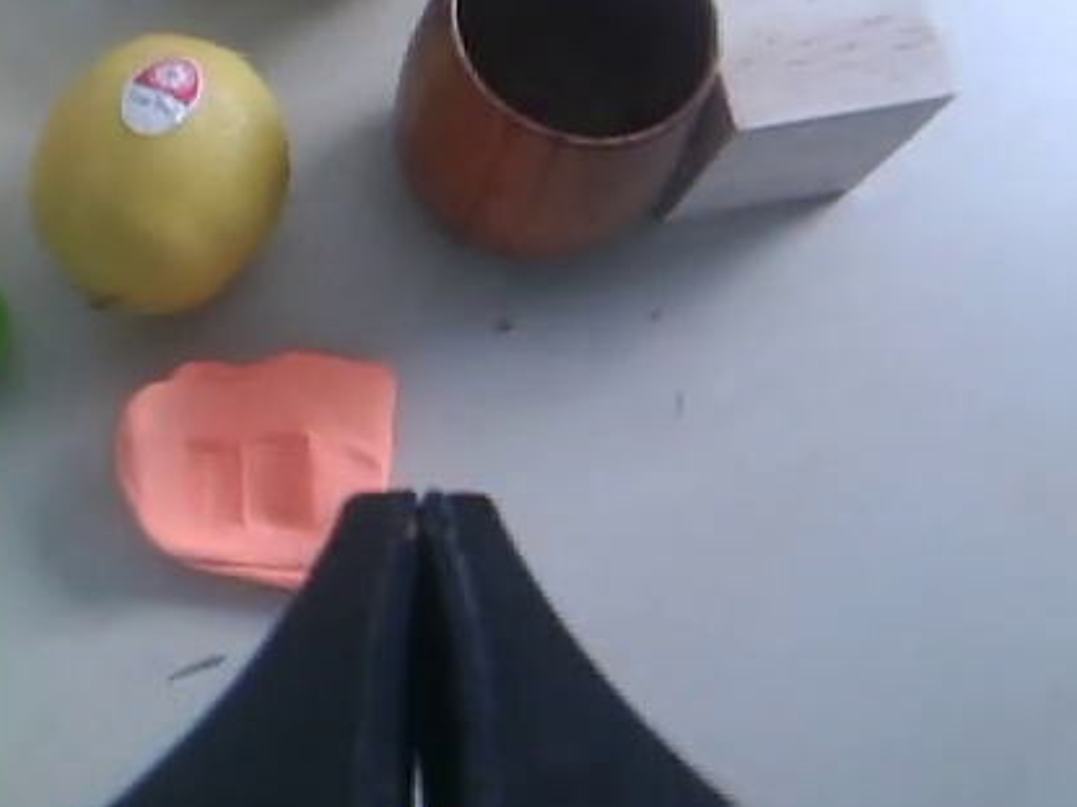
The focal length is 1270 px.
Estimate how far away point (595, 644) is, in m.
0.322
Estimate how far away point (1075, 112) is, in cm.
40.4
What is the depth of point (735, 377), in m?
0.355
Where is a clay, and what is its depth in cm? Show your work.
Location: (258, 465)
Endpoints: (119, 437), (384, 485)
Size in pixels = sqrt((384 - 119)**2 + (485 - 437)**2) = 269 px
Real size ~ 6.6 cm
Depth = focal length * real size / size in pixels = 1270 * 6.6 / 269 = 31.2 cm
